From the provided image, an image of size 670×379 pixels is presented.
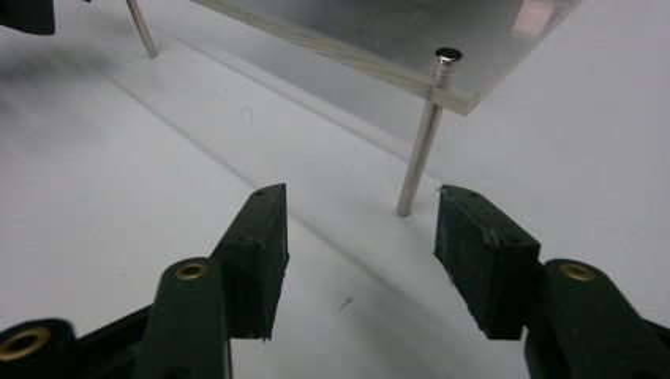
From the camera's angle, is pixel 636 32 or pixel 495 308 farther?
pixel 636 32

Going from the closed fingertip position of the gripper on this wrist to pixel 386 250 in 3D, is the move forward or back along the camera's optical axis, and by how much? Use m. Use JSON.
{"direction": "forward", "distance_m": 0.027}

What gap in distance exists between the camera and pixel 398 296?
12.9 centimetres

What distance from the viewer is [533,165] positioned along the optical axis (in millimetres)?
155

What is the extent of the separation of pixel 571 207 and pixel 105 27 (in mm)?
339

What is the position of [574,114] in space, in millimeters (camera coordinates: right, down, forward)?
(119, -37, 168)

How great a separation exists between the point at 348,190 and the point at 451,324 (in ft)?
0.23

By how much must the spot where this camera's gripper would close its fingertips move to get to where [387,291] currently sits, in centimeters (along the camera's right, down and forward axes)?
(1.2, 3.2, 1.8)

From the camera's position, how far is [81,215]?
0.550 ft

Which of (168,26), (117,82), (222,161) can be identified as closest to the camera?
(222,161)

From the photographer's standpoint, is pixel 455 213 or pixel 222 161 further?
pixel 222 161

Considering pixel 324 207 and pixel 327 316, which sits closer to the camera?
pixel 327 316

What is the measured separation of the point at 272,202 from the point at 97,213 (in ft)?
0.43

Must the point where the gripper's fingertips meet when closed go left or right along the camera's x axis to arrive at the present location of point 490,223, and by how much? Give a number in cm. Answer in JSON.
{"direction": "right", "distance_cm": 2.4}

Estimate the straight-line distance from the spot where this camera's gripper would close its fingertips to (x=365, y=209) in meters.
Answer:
0.04

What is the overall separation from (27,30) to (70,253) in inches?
4.82

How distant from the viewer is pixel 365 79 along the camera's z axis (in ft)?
0.65

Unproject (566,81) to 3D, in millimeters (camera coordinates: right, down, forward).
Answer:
(124, -57, 181)

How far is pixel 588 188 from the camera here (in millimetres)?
145

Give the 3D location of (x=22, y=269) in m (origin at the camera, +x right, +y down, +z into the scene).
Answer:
(-0.140, 0.036, 0.154)

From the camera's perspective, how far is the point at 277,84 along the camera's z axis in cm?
20.7

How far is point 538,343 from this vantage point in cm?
6.5

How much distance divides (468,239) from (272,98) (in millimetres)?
153

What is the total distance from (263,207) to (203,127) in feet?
0.43

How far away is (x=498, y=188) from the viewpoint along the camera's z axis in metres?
0.15

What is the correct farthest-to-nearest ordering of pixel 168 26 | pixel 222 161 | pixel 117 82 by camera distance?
pixel 168 26 → pixel 117 82 → pixel 222 161

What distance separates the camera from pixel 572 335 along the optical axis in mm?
52
